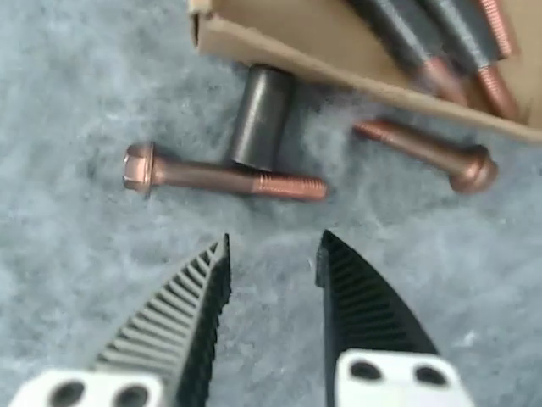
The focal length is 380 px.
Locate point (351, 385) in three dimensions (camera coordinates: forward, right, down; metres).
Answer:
(0.071, 0.015, 0.033)

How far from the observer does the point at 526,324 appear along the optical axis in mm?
159

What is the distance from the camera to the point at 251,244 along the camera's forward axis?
14.6 centimetres

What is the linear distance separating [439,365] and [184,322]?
2.23 inches

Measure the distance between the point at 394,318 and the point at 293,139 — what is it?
0.244 feet

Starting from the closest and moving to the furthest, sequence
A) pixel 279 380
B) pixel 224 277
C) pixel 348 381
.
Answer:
1. pixel 348 381
2. pixel 224 277
3. pixel 279 380

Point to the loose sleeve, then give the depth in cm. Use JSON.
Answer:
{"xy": [262, 116], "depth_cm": 12.9}

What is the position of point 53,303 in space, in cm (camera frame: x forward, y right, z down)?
(14.2, -8.1, 3.6)

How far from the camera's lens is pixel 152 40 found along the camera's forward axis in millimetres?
133

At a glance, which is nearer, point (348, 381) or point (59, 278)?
point (348, 381)

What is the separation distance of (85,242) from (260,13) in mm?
102

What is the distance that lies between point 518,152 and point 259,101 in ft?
0.333

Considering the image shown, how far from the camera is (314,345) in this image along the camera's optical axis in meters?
0.154

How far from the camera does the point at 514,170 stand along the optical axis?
148mm

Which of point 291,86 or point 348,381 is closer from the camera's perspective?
point 348,381

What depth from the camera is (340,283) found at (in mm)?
107

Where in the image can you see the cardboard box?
(338, 71)

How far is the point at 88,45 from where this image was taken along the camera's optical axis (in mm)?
131

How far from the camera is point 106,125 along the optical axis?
0.443ft
